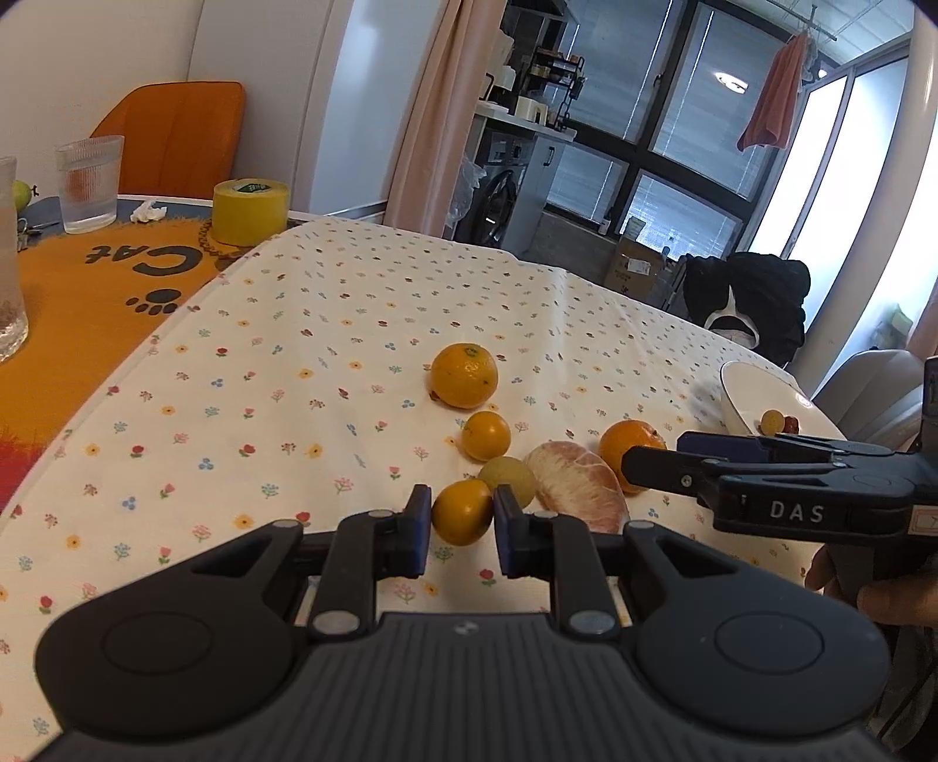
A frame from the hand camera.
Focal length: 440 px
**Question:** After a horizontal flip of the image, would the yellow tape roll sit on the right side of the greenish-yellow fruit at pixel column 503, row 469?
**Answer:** Yes

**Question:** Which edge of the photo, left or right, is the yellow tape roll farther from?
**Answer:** Right

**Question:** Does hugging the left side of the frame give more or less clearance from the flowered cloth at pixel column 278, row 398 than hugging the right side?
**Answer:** Less

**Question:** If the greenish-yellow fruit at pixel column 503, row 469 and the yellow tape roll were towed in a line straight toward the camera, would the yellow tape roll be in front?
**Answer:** No

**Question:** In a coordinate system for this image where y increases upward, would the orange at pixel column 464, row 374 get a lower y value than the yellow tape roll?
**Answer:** Yes

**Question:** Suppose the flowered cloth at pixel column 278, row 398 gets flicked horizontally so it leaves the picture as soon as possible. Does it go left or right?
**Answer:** Left

